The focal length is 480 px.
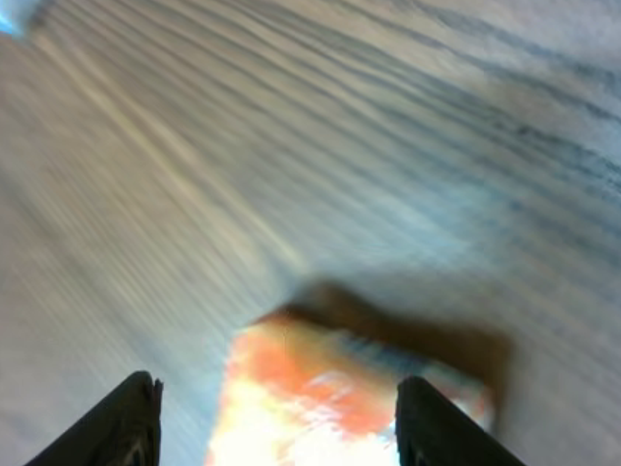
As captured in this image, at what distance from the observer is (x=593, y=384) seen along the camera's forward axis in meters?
0.136

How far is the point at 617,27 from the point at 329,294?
11.1 centimetres

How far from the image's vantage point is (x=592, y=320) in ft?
0.443

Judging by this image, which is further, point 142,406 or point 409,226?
point 409,226

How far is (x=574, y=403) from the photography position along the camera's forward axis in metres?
0.138

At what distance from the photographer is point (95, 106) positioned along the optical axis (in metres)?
0.195

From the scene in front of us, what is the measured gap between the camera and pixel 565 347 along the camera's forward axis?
138mm

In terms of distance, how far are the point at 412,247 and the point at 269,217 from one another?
5.1 centimetres

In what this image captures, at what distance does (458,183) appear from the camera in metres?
0.145

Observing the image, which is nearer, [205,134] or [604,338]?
[604,338]

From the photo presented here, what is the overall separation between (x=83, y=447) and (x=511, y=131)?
0.424 ft

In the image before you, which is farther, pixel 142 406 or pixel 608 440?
pixel 608 440

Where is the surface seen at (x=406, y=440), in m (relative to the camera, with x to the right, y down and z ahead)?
(0.018, 0.038, 0.090)

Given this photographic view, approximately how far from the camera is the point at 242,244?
0.174m

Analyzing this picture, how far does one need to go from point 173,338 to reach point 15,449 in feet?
0.400

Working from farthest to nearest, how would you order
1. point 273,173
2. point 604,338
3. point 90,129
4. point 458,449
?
point 90,129, point 273,173, point 604,338, point 458,449

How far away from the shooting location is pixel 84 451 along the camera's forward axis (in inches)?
2.47

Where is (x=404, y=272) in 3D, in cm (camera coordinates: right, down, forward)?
(3.0, 1.2, 15.3)

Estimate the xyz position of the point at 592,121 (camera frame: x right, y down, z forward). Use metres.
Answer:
(0.076, -0.030, 0.131)

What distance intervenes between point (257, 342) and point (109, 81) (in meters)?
0.124

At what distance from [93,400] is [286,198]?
13.1 centimetres

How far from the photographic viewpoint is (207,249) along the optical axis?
0.180 metres

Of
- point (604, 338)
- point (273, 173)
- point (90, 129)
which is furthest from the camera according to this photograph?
point (90, 129)
